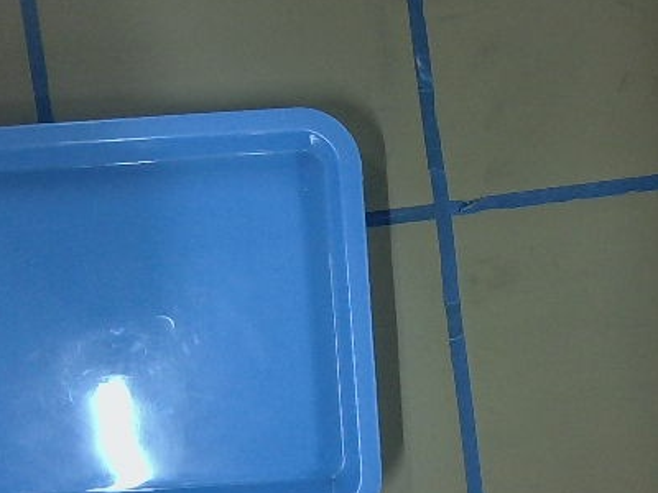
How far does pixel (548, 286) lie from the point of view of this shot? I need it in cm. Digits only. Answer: 48.6
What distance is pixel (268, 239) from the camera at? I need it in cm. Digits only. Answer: 49.7
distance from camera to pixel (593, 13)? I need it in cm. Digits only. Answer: 46.9
